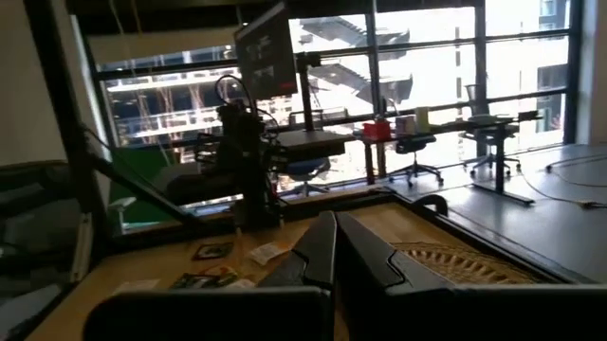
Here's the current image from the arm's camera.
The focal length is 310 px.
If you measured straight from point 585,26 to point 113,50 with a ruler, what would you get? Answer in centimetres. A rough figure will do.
551

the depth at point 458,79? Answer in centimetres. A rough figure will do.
376

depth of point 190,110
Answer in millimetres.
3247

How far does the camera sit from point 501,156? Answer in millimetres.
2955

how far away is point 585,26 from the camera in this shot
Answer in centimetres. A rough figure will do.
387

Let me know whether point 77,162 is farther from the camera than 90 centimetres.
no

